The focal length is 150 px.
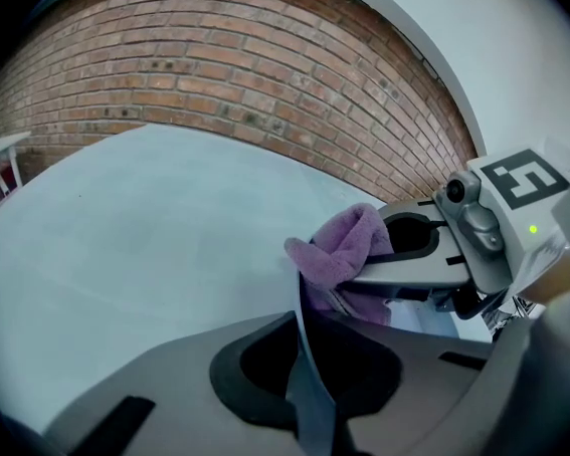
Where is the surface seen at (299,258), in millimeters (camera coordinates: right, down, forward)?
(10, 22, 108)

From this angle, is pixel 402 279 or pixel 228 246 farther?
pixel 228 246

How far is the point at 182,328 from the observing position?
82 millimetres

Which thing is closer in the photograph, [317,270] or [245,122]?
[317,270]

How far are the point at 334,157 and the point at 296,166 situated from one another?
0.201m

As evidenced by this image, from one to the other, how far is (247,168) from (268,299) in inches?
11.23

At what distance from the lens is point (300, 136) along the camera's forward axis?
0.509 metres

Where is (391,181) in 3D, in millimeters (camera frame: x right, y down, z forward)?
(538, -248, 651)

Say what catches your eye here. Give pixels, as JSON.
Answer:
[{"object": "blue plate", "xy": [301, 317]}, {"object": "brick wall", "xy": [229, 81]}]

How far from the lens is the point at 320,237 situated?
115 mm

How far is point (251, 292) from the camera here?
4.84 inches

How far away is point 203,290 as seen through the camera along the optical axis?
10.9 cm

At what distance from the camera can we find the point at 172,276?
0.106m

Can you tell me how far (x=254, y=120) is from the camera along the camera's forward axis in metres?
0.461

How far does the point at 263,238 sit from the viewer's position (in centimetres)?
17.9

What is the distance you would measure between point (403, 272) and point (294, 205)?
0.211m

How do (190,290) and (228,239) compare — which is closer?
(190,290)

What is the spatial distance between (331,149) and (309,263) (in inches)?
22.87
